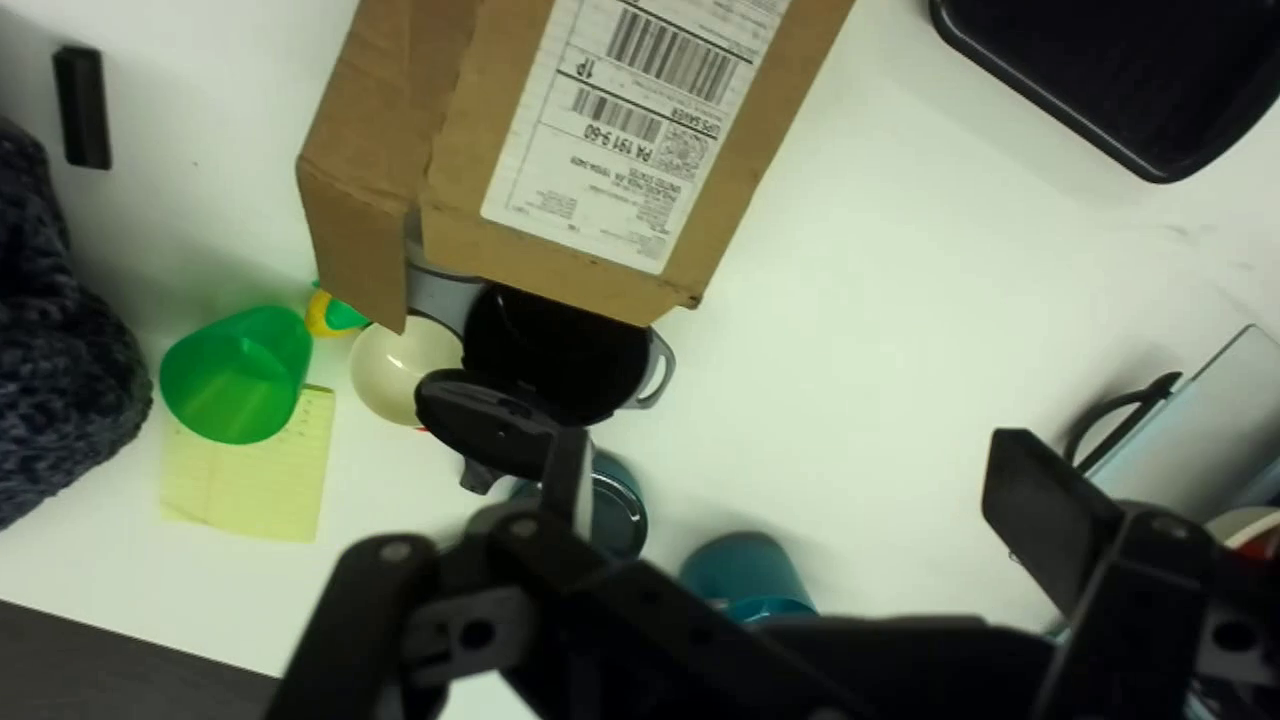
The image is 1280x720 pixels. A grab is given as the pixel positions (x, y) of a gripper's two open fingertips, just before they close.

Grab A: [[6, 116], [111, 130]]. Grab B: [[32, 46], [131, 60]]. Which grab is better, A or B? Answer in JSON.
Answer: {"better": "B", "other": "blocked"}

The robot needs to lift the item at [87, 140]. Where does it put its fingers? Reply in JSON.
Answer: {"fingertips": [[36, 96], [143, 118]]}

